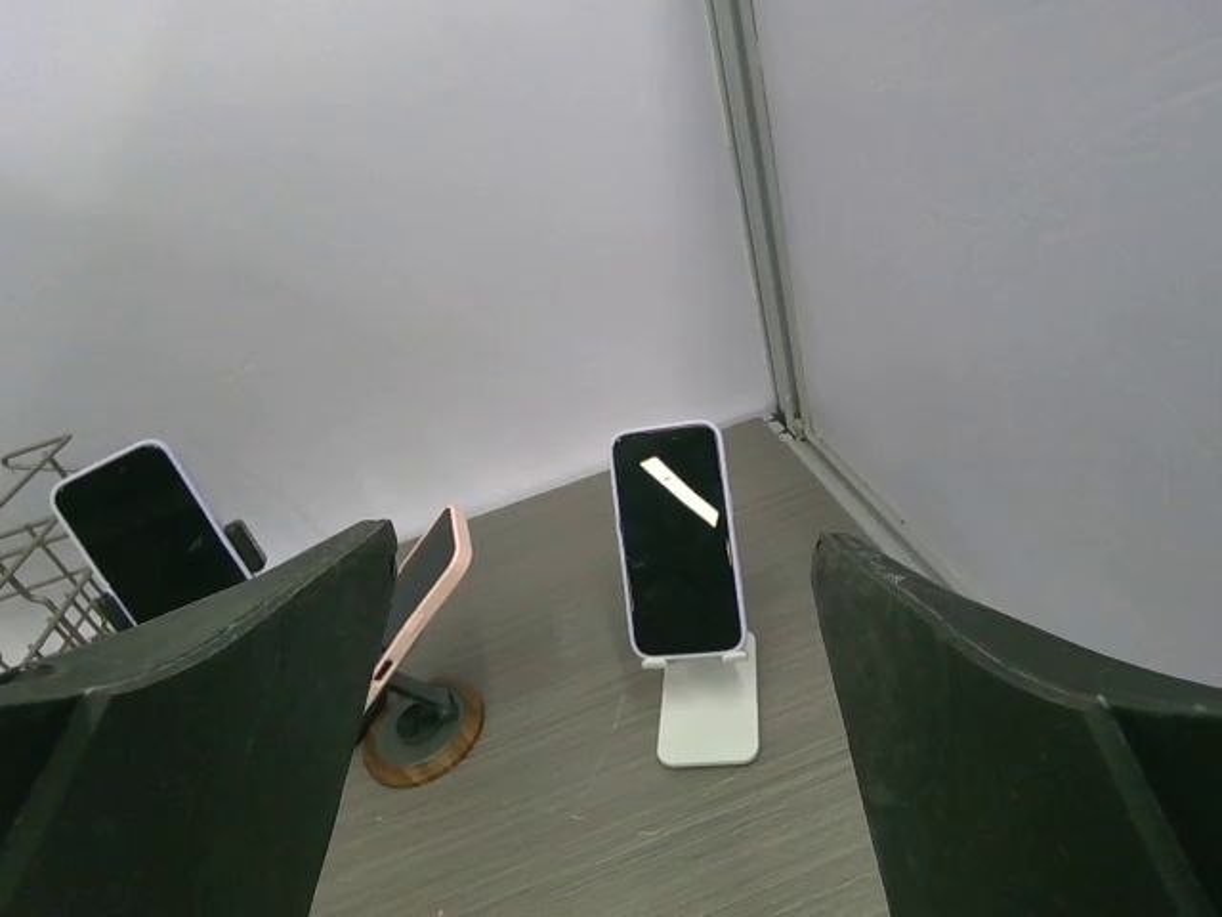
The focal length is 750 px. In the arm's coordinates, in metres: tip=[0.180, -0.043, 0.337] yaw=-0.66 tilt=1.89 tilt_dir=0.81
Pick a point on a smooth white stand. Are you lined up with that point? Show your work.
Smooth white stand: pixel (711, 723)
Going straight down, the gripper lands: below the picture
Offset right in the picture ≈ -0.021 m
Offset up in the picture ≈ 0.211 m
Picture right, in the arm's axes = (cos(yaw), sin(yaw)) = (cos(-0.66), sin(-0.66)) = (0.790, -0.613)
Picture up, in the arm's axes = (-sin(yaw), cos(yaw)) = (0.613, 0.790)
Move = offset right × picture right + offset up × picture up = -0.021 × (0.790, -0.613) + 0.211 × (0.613, 0.790) = (0.113, 0.180) m
Goal = tip + move = (0.180, -0.043) + (0.113, 0.180) = (0.293, 0.137) m
Distance to move = √(0.113² + 0.180²) = 0.213 m
Lined up (within 0.02 m)? 0.213 ≥ 0.02, so no
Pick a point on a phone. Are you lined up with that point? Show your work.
Phone: pixel (678, 539)
Going straight down, the gripper lands: below the picture
Offset right in the picture ≈ -0.011 m
Offset up in the picture ≈ 0.261 m
Picture right, in the arm's axes = (cos(yaw), sin(yaw)) = (cos(-0.66), sin(-0.66)) = (0.790, -0.613)
Picture up, in the arm's axes = (-sin(yaw), cos(yaw)) = (0.613, 0.790)
Move = offset right × picture right + offset up × picture up = -0.011 × (0.790, -0.613) + 0.261 × (0.613, 0.790) = (0.151, 0.213) m
Goal = tip + move = (0.180, -0.043) + (0.151, 0.213) = (0.331, 0.170) m
Distance to move = √(0.151² + 0.213²) = 0.261 m
Lined up (within 0.02 m)? 0.261 ≥ 0.02, so no
